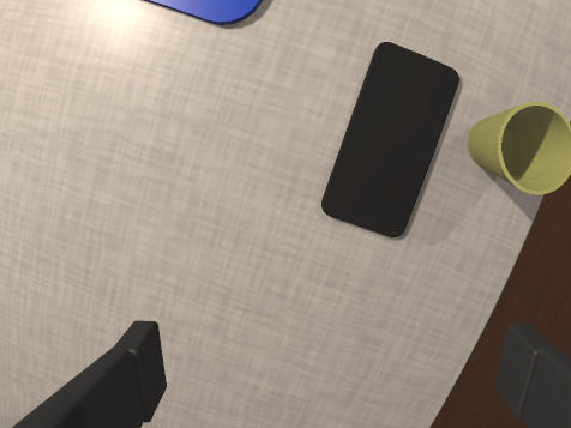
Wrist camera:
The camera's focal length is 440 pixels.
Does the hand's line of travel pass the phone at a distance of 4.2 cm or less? Nope.
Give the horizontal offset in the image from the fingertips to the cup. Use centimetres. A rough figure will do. right: 19
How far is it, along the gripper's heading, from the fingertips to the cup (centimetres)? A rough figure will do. 25
